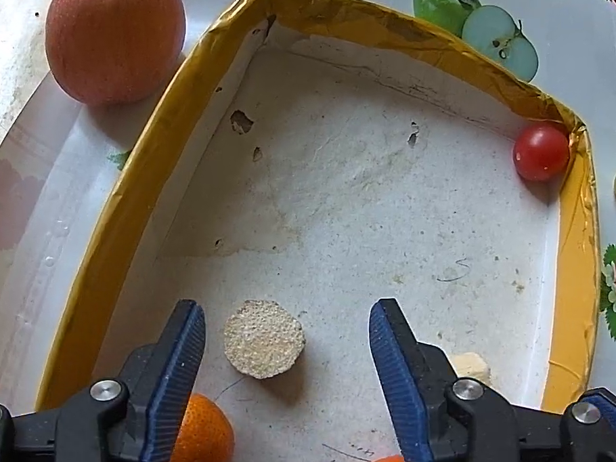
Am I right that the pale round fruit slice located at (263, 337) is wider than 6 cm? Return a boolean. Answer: false
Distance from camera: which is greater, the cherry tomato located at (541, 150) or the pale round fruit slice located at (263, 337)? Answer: cherry tomato
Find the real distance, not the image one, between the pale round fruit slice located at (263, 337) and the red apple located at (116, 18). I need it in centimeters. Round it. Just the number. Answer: 14
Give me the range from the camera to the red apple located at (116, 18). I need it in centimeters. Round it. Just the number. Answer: 15
